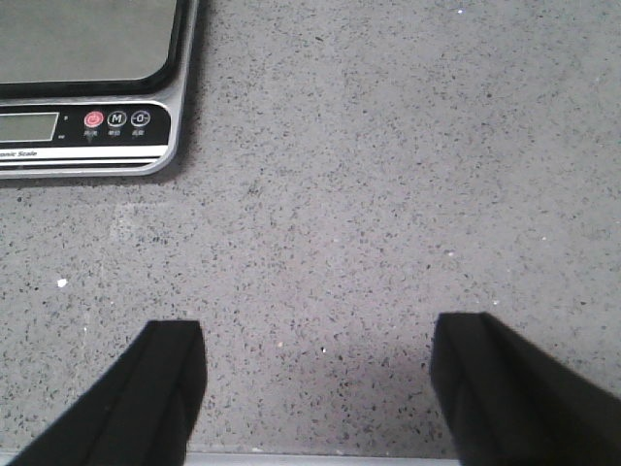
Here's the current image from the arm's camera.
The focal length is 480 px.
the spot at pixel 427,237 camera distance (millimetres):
279
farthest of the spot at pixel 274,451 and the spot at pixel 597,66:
spot at pixel 597,66
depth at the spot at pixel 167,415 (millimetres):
79
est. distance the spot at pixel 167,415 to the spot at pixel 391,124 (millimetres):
268
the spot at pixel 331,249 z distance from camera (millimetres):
278
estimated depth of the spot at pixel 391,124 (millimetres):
316
